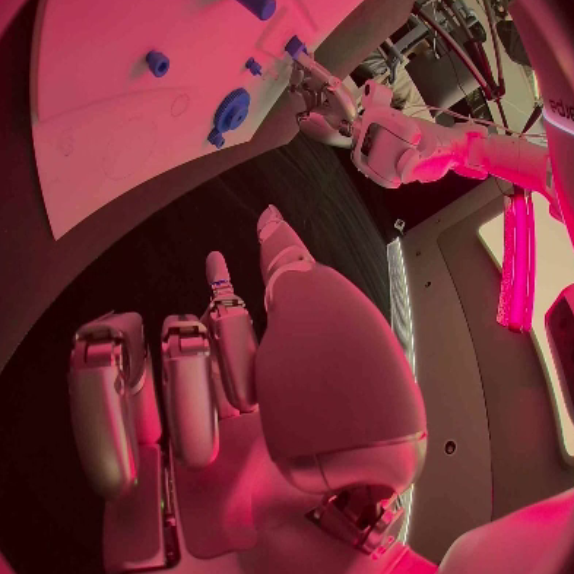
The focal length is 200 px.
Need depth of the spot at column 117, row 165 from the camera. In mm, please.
133 millimetres
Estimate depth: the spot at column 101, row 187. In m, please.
0.13 metres
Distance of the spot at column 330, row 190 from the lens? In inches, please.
75 inches
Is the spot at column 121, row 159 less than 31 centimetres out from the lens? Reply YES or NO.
YES
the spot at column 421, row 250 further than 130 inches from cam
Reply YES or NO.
NO
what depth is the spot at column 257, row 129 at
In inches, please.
16 inches
